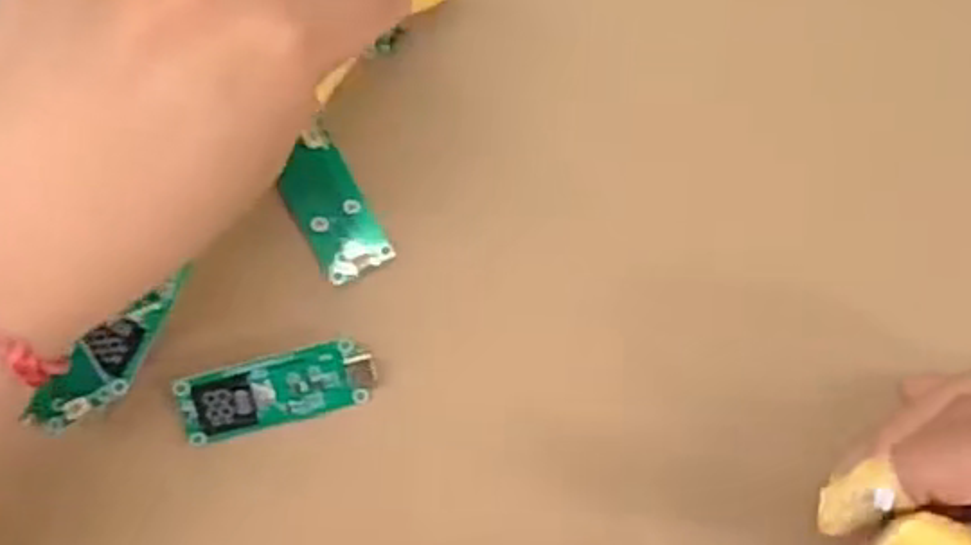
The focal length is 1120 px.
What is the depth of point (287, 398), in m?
0.294
